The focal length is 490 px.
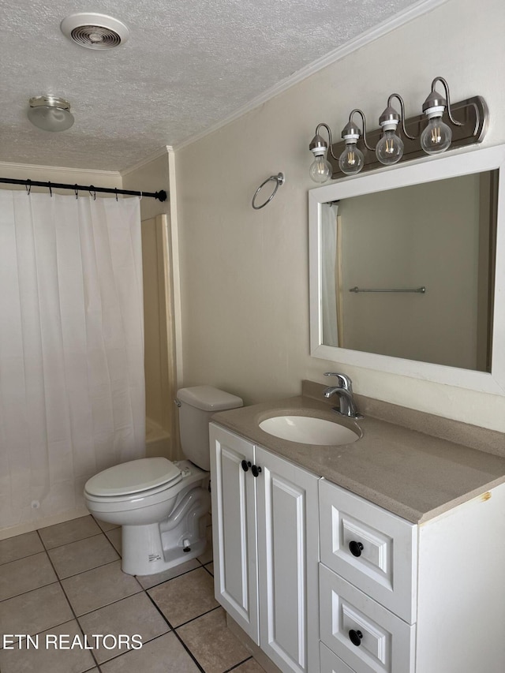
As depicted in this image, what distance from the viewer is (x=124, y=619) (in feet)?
6.68

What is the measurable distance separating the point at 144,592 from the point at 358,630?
1.27 m

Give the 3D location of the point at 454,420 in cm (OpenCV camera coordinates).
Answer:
(61, 25, 149)

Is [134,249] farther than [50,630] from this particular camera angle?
Yes

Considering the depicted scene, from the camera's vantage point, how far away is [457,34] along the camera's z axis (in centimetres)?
139

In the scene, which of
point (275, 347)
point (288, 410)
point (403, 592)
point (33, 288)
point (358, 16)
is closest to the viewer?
point (403, 592)

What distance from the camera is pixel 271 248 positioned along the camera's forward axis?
7.27 ft

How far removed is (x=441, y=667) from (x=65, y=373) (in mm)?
2263

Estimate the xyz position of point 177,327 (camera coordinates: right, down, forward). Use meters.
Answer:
(-0.46, -0.05, 3.04)

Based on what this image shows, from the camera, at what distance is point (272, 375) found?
2293mm

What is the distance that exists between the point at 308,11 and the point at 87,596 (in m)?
2.41

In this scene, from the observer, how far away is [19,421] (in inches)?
106

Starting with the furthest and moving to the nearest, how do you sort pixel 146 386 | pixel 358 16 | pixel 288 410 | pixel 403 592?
pixel 146 386
pixel 288 410
pixel 358 16
pixel 403 592

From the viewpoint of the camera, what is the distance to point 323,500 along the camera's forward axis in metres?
1.34

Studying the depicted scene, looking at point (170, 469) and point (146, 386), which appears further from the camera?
point (146, 386)

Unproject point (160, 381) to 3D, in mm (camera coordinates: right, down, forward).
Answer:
(-629, 308, 3385)

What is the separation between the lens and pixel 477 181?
138 cm

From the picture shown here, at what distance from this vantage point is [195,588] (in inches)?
87.5

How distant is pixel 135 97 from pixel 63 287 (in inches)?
44.0

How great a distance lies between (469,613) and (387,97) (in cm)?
154

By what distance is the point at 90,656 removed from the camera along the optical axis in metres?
1.85

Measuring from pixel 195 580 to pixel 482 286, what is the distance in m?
1.80

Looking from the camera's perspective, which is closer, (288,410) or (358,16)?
(358,16)
